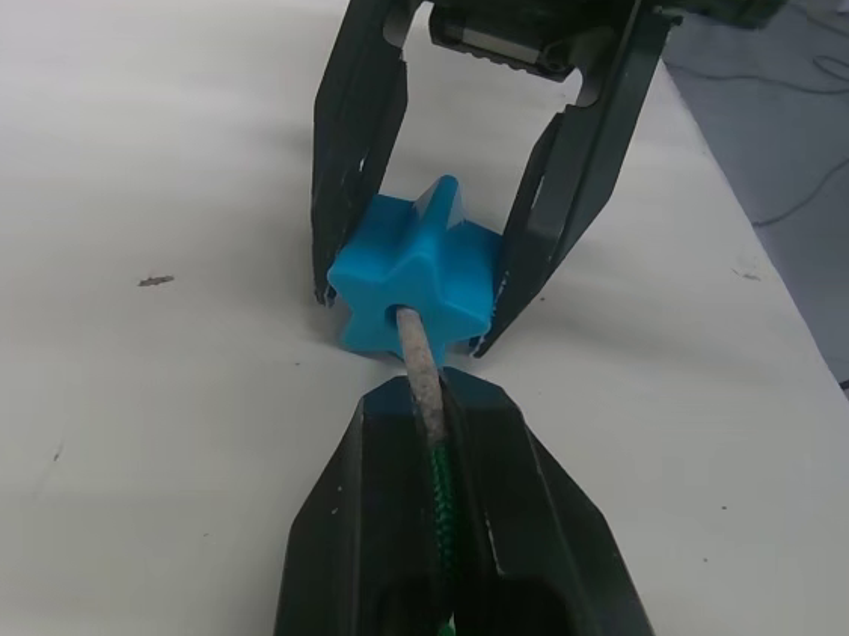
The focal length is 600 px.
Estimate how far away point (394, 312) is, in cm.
12.0
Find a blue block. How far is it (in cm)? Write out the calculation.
Position in the image: (412, 275)
Endpoints: (339, 254), (493, 276)
Apparent size = √((493 - 339)² + (276 - 254)²) = 156 px
Physical size ≈ 3.1 cm
Depth = focal length × physical size / apparent size = 600 × 3.1 / 156 = 11.9 cm
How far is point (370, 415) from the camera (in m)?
0.075
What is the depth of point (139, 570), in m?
0.096
